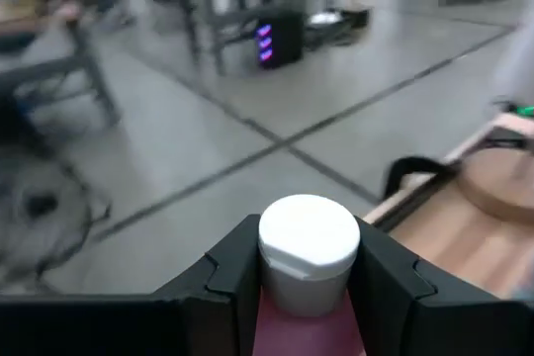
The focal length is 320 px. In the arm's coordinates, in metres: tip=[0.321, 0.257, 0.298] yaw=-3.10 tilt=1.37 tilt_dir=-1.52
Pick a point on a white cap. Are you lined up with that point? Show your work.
White cap: pixel (308, 226)
Spot straight below the gripper: (303, 236)
Error right in the image ≈ 0.000 m
Error up in the image ≈ -0.015 m (measured parallel to the ground, though from here the point appears above the landing spot)
Image right, in the arm's axes = (cos(yaw), sin(yaw)) = (cos(-3.10), sin(-3.10)) = (-0.999, -0.042)
Image up, in the arm's axes = (-sin(yaw), cos(yaw)) = (0.042, -0.999)
Move = error right × image right + error up × image up = 0.000 × (-0.999, -0.042) + (-0.015) × (0.042, -0.999) = (-0.001, 0.015) m
New position = tip + move = (0.321, 0.257) + (-0.001, 0.015) = (0.320, 0.272) m
Distance to move = √((-0.001)² + 0.015²) = 0.015 m
Lined up (within 0.02 m)? 0.015 < 0.02, so yes
